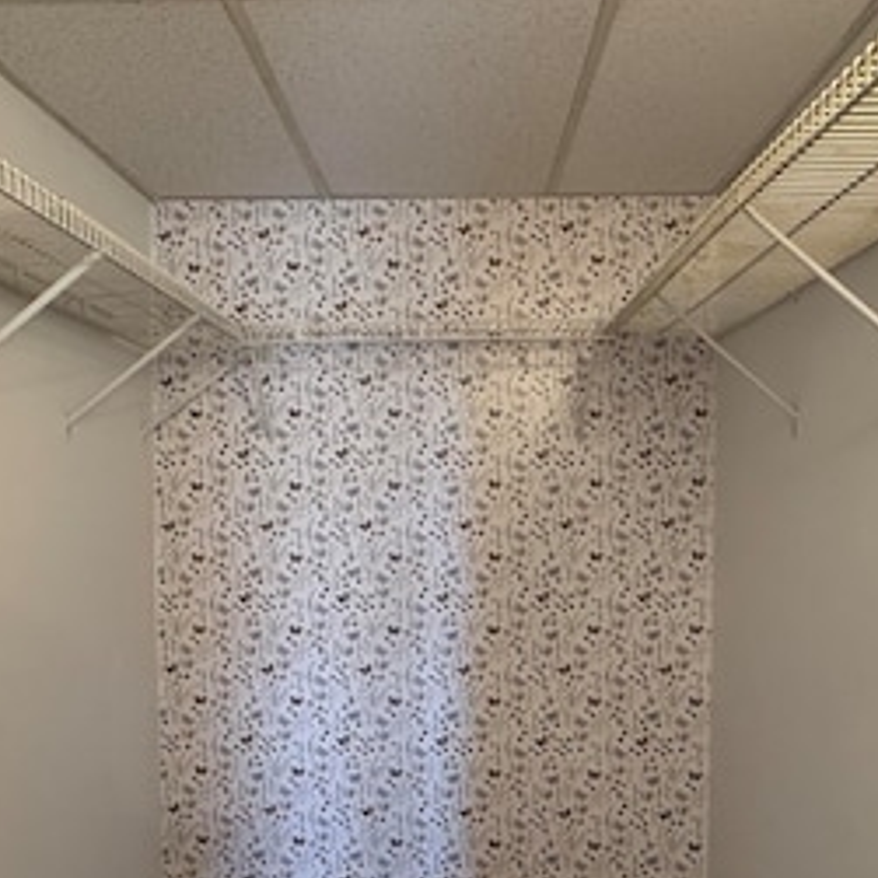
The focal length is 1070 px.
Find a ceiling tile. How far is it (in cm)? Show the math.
Pixel: (432, 85)
Edge pixels: (281, 82), (571, 89)
Size in pixels = √((571 - 281)² + (89 - 82)²) = 290 px
Physical size ≈ 48.4 cm
Depth = focal length × physical size / size in pixels = 1070 × 48.4 / 290 = 178.6 cm
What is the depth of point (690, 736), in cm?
245.4
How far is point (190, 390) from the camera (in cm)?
245.0
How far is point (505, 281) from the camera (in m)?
2.40
